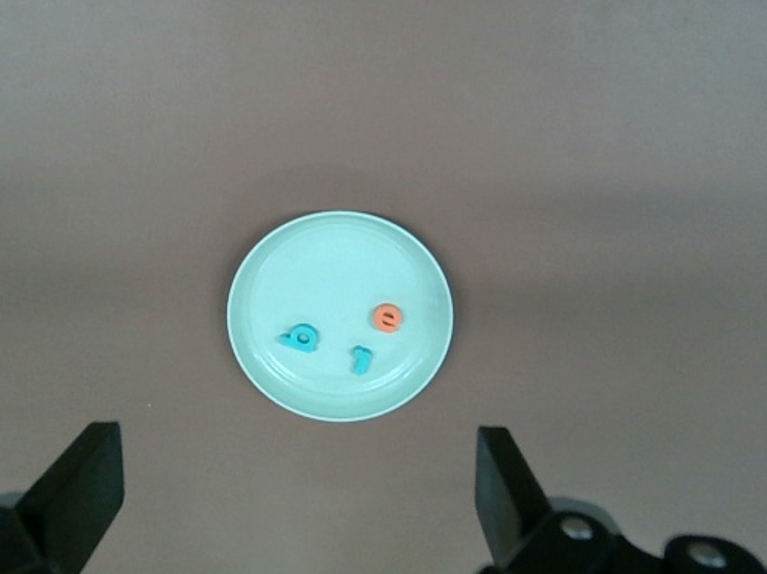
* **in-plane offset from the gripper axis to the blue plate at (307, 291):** left 1.9 centimeters, down 4.8 centimeters
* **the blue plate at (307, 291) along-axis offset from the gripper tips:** 37.6 centimeters
